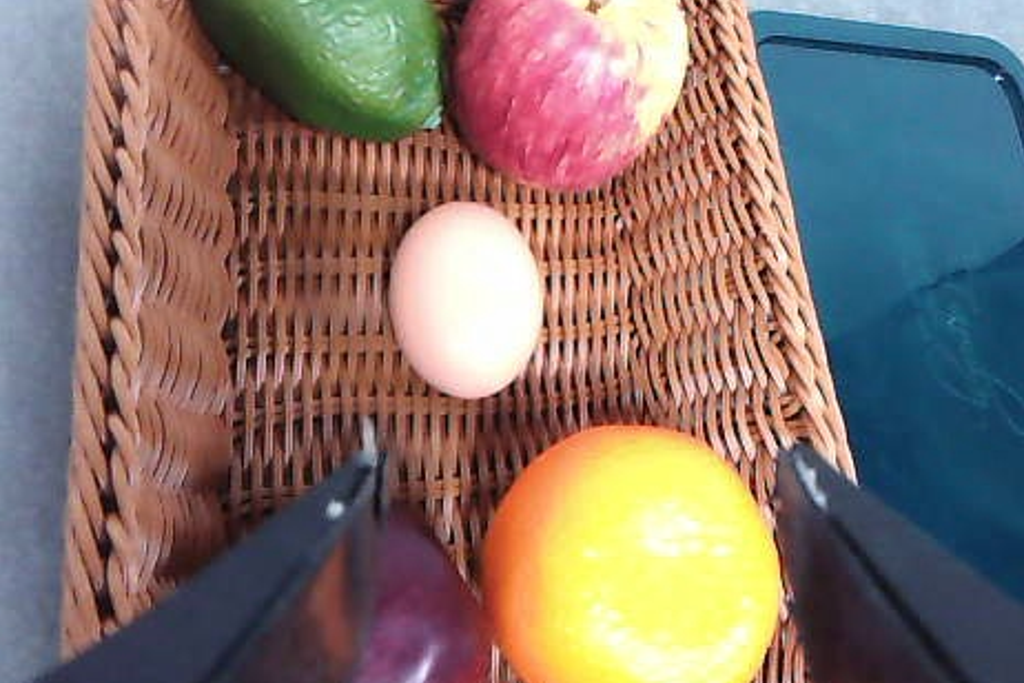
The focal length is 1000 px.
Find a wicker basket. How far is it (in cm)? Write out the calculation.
Location: (238, 353)
Endpoints: (83, 227), (764, 93)
Size in the image = √((764 - 83)² + (227 - 93)²) = 694 px
Physical size ≈ 20.5 cm
Depth = focal length · physical size / size in the image = 1000 · 20.5 / 694 = 29.5 cm
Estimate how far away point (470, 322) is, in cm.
27.8
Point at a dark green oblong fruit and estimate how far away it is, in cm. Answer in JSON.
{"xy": [302, 3], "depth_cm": 27.9}
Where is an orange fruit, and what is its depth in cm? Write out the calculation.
Location: (632, 575)
Endpoints: (505, 657), (756, 506)
Size in the image = √((756 - 505)² + (657 - 506)²) = 293 px
Physical size ≈ 7.4 cm
Depth = focal length · physical size / size in the image = 1000 · 7.4 / 293 = 25.3 cm
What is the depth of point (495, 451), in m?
0.30
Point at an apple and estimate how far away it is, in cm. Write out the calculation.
Location: (572, 43)
Endpoints: (462, 32), (675, 103)
Size in the image = √((675 - 462)² + (103 - 32)²) = 225 px
Physical size ≈ 6.7 cm
Depth = focal length · physical size / size in the image = 1000 · 6.7 / 225 = 29.8 cm
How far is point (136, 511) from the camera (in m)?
0.21
